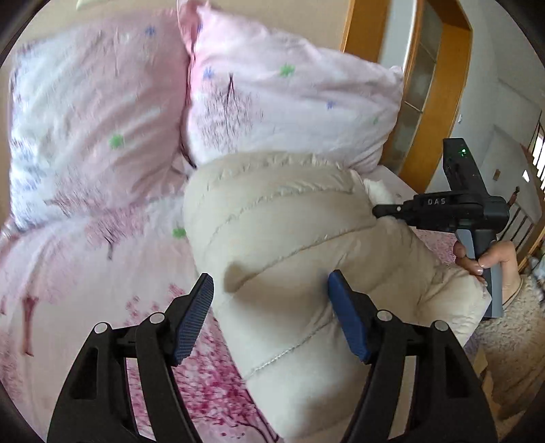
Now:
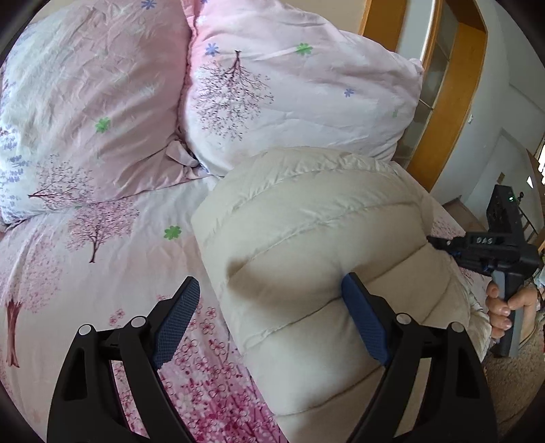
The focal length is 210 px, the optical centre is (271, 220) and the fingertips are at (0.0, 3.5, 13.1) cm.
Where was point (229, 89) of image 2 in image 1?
[225, 108]
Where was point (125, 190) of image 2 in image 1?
[137, 198]
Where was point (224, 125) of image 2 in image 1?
[221, 140]
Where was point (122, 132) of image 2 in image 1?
[134, 147]
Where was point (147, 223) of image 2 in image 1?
[157, 226]
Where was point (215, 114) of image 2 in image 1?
[214, 131]
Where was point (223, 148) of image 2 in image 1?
[221, 160]
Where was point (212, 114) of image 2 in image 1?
[211, 131]
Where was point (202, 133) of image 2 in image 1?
[203, 147]
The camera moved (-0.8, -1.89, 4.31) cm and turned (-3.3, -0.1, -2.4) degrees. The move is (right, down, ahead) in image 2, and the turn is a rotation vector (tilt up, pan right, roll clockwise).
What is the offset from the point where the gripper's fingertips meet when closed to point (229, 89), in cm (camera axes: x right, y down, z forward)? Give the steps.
Same point in image 1: (225, 108)
Lens distortion: too large to triangulate
Depth ≈ 25.9 cm
Right of the camera ≈ -6.2 cm
Down from the camera ≈ -19.2 cm
Offset = (right, down, depth) - fingertips = (-6.2, -19.2, 25.9) - (0.0, 3.5, 13.1) = (-6.2, -22.7, 12.8) cm
Is that point where the fingertips would close? no
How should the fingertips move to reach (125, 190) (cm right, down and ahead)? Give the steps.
Same point in image 1: (137, 198)
Lens distortion: too large to triangulate
Depth ≈ 25.1 cm
Right of the camera ≈ -21.4 cm
Down from the camera ≈ -4.4 cm
Offset = (right, down, depth) - fingertips = (-21.4, -4.4, 25.1) - (0.0, 3.5, 13.1) = (-21.4, -7.9, 12.0) cm
Is that point where the fingertips would close? no
